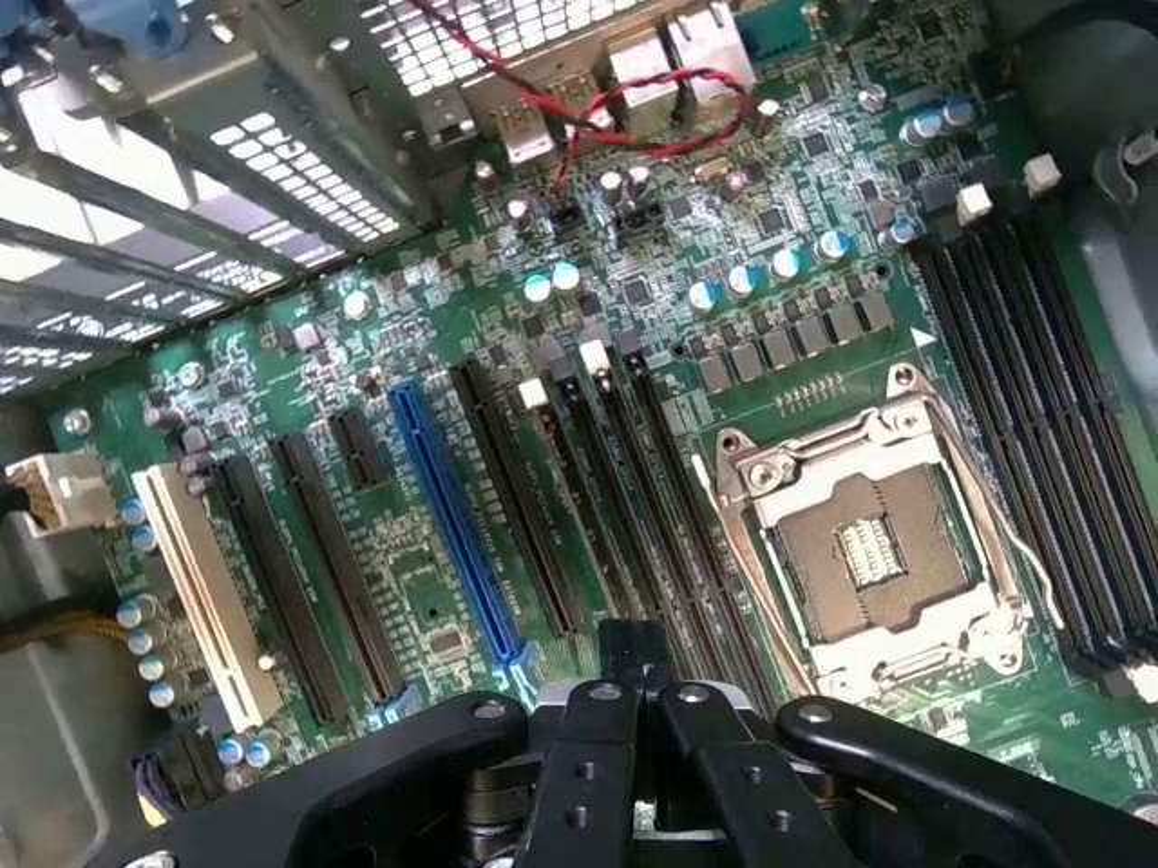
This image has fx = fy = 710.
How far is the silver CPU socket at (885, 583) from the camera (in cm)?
22.0
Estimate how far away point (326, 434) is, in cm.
22.8
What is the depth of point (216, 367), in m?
0.228
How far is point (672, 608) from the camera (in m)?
0.223
